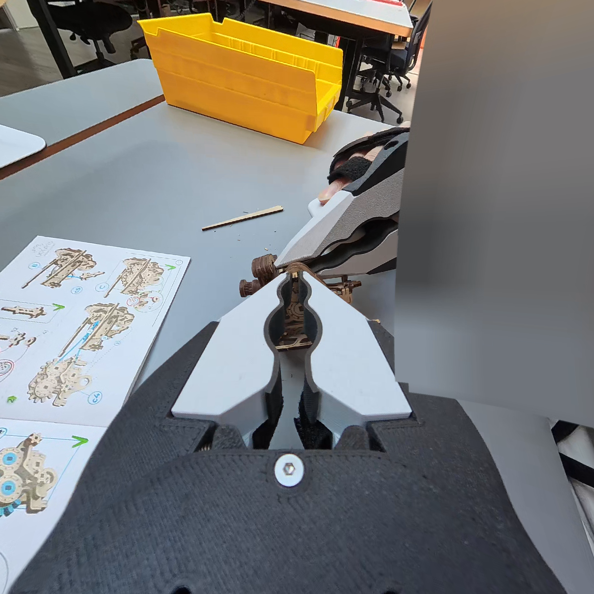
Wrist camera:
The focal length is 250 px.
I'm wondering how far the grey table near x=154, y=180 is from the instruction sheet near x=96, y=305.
0.193 meters

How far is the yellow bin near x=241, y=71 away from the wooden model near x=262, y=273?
0.394 meters

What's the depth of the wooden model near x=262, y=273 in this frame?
0.161 meters

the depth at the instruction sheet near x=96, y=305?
0.203 meters

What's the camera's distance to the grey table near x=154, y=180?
0.317 meters

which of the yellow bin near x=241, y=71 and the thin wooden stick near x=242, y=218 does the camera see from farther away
the yellow bin

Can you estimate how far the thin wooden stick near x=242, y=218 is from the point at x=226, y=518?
0.285 meters

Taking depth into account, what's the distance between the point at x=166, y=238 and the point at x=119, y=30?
2.889 meters

